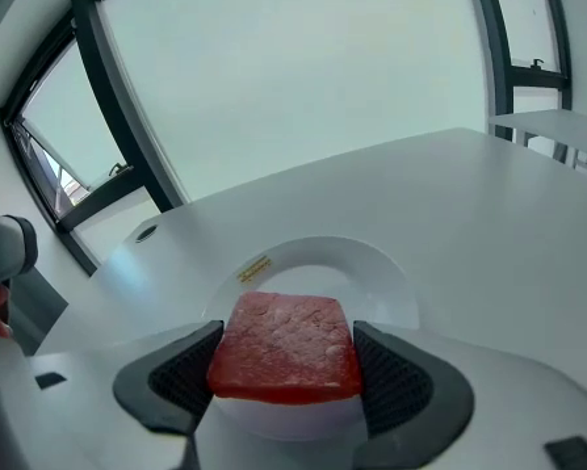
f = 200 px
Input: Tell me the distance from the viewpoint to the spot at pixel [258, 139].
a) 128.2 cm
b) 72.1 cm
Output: b
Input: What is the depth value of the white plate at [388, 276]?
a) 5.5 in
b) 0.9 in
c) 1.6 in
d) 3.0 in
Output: a
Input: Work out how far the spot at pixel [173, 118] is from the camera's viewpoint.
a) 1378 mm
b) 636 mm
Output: b
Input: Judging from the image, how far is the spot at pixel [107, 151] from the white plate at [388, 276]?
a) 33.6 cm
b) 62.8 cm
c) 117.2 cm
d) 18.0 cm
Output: c
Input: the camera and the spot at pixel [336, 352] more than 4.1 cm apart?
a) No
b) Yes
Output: b
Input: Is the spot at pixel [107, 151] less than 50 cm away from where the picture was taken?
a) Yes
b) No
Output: b
